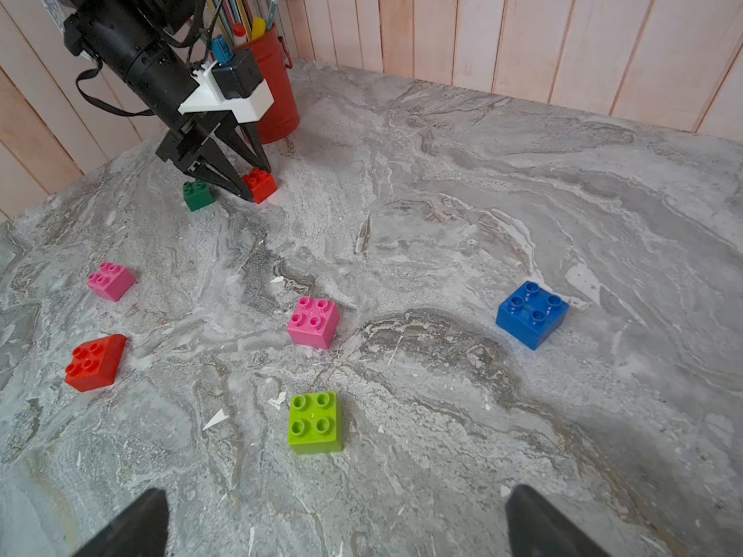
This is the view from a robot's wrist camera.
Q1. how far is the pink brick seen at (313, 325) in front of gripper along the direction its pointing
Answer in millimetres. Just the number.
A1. 181

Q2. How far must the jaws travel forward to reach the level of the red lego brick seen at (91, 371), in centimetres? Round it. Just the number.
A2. 18

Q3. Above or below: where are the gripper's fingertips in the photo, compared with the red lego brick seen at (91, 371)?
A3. below

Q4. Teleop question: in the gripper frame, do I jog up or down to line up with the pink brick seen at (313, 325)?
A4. down

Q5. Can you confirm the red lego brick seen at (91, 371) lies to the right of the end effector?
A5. no

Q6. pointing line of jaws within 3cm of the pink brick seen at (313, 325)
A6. no

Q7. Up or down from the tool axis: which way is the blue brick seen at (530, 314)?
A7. down

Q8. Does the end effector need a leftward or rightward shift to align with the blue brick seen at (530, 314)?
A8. right

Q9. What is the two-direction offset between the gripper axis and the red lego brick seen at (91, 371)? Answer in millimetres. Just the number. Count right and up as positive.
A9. (-216, -95)

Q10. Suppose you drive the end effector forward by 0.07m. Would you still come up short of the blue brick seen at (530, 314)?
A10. yes

